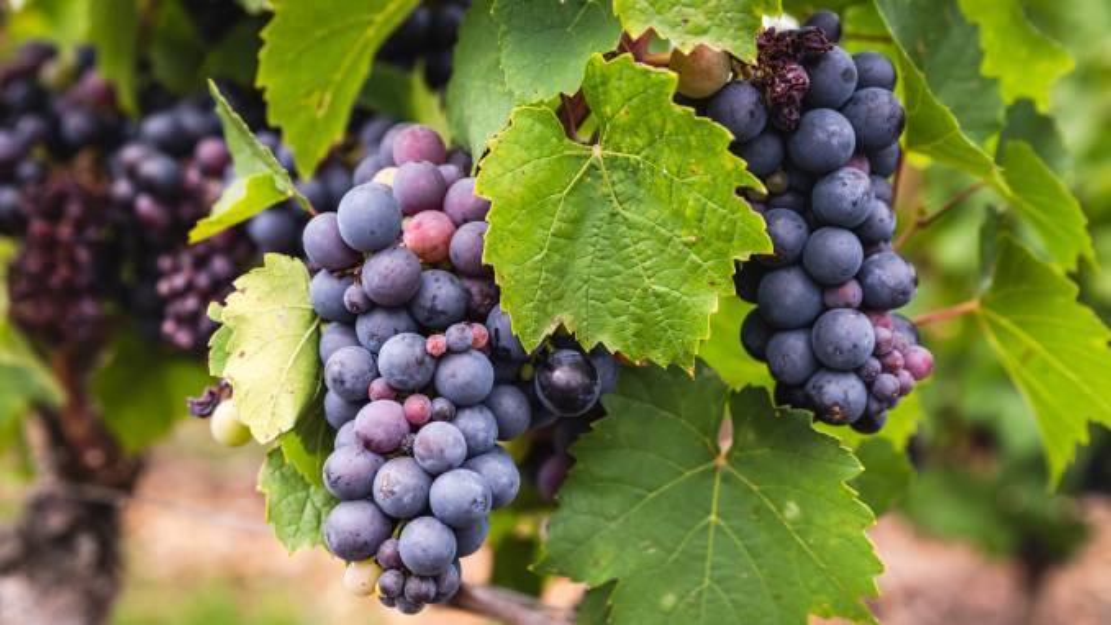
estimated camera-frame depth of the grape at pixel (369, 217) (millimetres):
377
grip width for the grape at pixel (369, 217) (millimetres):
16
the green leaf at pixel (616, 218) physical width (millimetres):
69
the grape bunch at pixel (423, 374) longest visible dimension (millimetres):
118
